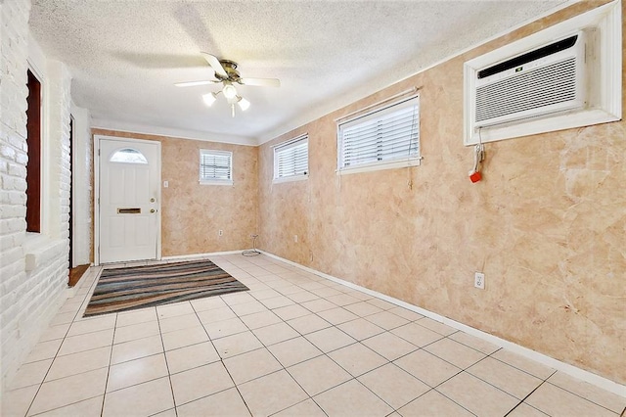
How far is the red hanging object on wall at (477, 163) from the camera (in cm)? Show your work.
Endpoints: (480, 143), (474, 183)
True size ≈ 32.2 cm
Size in pixels = sqrt((480 - 474)^2 + (183 - 143)^2) = 40 px
Focal length ≈ 280 px
Distance from the camera = focal length * true size / size in pixels = 280 * 32.2 / 40 = 225.4 cm
